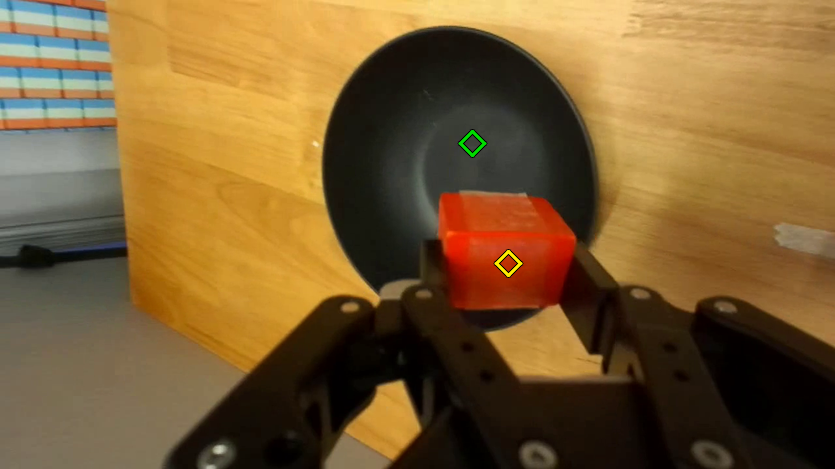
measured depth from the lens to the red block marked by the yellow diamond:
15.3 centimeters.
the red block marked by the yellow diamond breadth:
4.2 centimeters.
